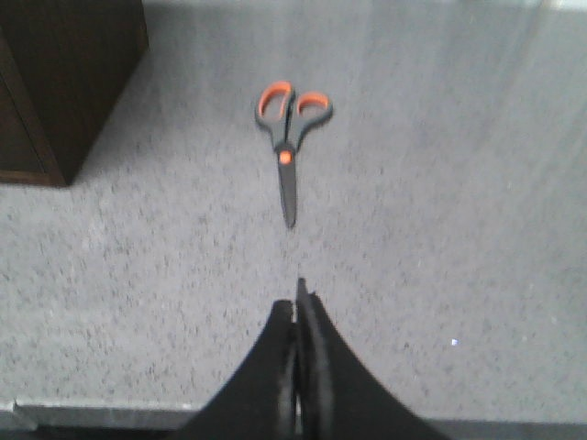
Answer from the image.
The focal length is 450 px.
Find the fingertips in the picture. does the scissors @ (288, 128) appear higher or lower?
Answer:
The scissors @ (288, 128) is higher in the picture.
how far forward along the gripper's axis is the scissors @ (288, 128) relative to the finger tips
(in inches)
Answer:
Around 13 inches forward.
